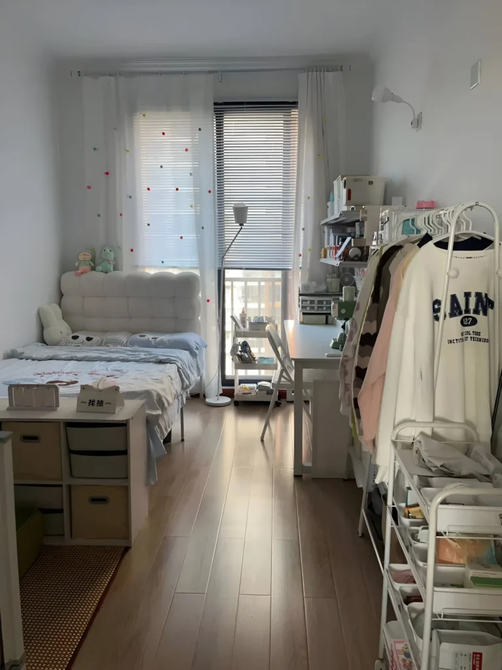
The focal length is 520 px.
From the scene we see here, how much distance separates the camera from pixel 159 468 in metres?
3.27

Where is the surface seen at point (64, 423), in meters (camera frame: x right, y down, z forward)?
(-0.84, 0.40, 2.31)

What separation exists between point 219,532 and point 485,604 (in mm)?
1554

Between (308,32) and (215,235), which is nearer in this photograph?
(308,32)

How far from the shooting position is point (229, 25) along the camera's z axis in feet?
11.9

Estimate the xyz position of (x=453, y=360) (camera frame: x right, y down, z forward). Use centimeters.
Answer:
(63, 8, 161)

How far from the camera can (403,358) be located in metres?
1.63

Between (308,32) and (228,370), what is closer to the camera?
(308,32)

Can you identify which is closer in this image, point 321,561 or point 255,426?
point 321,561

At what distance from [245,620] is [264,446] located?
1.75 meters

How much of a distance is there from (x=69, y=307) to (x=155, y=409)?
6.98 ft

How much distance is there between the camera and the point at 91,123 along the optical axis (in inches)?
176

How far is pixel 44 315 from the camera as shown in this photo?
4219 millimetres

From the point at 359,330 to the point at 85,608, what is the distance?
1.49 meters

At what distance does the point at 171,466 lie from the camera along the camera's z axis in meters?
3.30

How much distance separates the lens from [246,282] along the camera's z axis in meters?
4.84

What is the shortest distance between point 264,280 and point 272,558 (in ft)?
9.57

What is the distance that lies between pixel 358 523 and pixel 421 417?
3.84 ft

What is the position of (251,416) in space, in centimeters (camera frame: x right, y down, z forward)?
(0, 68, 432)

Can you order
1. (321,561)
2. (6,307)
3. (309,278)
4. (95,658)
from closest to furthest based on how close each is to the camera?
(95,658)
(321,561)
(6,307)
(309,278)

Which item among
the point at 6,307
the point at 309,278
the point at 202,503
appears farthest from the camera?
the point at 309,278

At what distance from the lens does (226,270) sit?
4.80 meters

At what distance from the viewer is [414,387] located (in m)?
1.63
